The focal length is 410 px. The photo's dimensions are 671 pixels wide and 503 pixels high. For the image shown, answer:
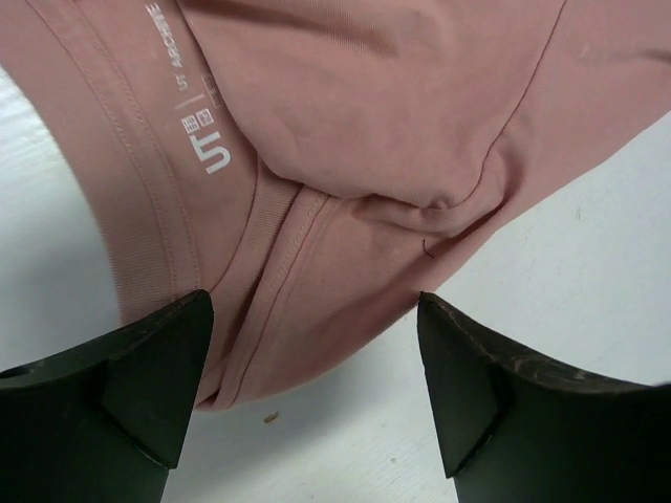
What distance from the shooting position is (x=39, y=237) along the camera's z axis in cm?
13.0

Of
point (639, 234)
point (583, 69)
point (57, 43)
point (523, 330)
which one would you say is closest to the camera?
point (57, 43)

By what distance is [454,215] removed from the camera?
148mm

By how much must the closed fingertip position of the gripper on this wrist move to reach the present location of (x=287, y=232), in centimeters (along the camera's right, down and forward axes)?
(-0.9, -2.5, 0.3)

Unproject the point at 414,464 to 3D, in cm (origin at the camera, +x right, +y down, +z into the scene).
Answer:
(4.8, 11.5, 22.4)

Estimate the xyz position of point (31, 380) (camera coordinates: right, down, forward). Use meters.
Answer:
(-0.050, 0.021, 0.069)

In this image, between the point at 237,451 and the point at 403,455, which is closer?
the point at 237,451

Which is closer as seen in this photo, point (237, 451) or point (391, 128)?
point (391, 128)

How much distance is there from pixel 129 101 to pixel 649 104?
0.258 metres

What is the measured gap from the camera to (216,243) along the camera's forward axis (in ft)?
0.494

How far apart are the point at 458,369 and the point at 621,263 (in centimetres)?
22.1

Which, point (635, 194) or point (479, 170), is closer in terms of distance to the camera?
point (479, 170)

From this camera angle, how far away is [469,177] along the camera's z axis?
0.148 metres

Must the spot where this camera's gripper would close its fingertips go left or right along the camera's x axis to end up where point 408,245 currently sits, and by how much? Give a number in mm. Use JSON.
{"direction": "right", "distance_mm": 38}

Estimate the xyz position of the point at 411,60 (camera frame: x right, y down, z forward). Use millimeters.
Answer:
(32, -74, 156)

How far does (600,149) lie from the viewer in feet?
0.705

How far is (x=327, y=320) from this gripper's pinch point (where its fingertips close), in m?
0.022

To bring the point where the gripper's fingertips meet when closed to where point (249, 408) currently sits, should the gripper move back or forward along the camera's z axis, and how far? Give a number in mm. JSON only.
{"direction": "forward", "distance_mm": 25}

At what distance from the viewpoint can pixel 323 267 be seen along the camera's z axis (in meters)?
0.162

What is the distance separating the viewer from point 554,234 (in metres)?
0.226

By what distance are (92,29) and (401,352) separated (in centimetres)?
17.5

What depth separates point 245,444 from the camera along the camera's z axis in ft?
0.585

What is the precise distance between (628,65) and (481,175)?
13.4 cm

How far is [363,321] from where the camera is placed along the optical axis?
0.562ft

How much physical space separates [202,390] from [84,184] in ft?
0.278

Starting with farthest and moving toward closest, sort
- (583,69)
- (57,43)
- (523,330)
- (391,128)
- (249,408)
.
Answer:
1. (523,330)
2. (583,69)
3. (249,408)
4. (391,128)
5. (57,43)
